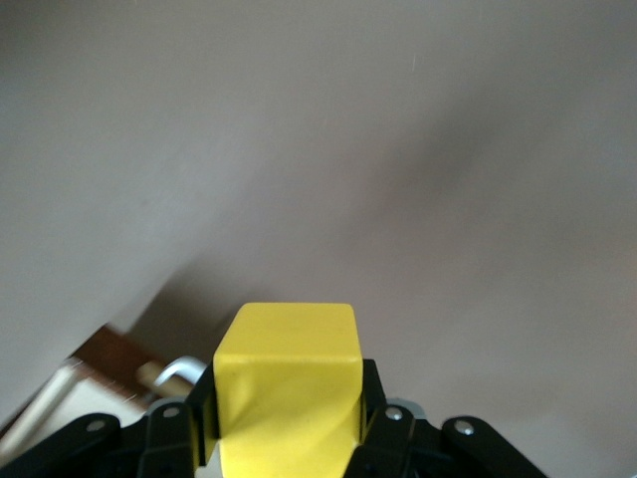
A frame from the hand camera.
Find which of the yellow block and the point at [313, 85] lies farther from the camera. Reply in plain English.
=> The point at [313, 85], by depth.
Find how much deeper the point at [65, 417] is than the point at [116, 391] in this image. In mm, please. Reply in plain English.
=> Roughly 77 mm.
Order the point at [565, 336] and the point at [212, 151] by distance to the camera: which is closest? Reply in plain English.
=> Looks like the point at [212, 151].
